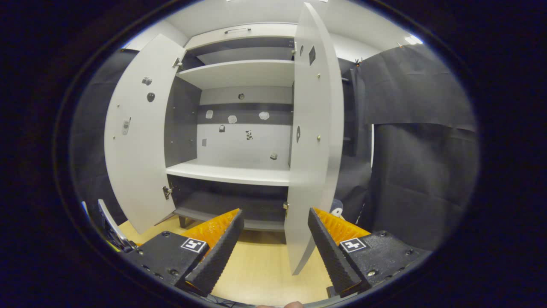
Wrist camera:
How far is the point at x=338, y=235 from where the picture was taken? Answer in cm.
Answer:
8.5cm
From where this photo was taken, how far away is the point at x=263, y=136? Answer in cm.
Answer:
63.1cm
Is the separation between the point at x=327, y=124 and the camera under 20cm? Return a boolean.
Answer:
true
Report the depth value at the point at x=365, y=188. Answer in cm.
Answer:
92.0cm
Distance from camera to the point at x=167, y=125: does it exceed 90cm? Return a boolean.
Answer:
false
